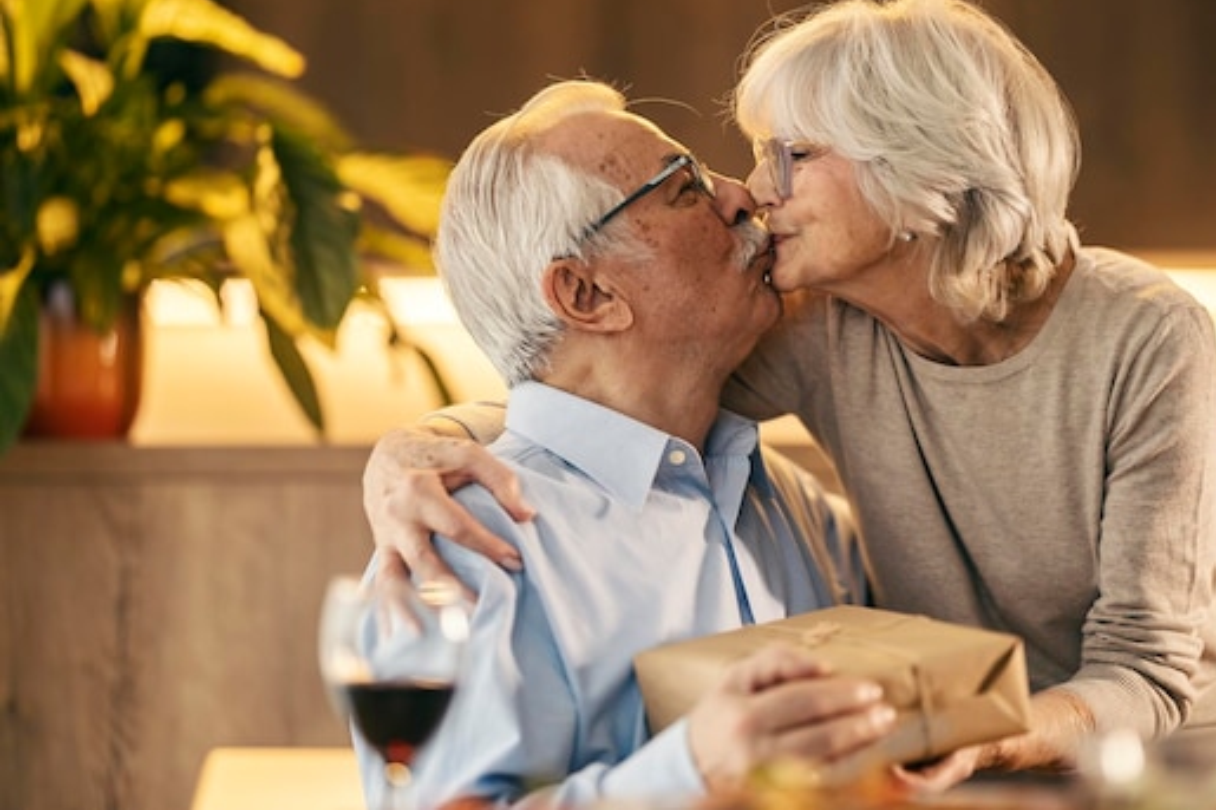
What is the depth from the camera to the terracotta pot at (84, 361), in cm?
325.6
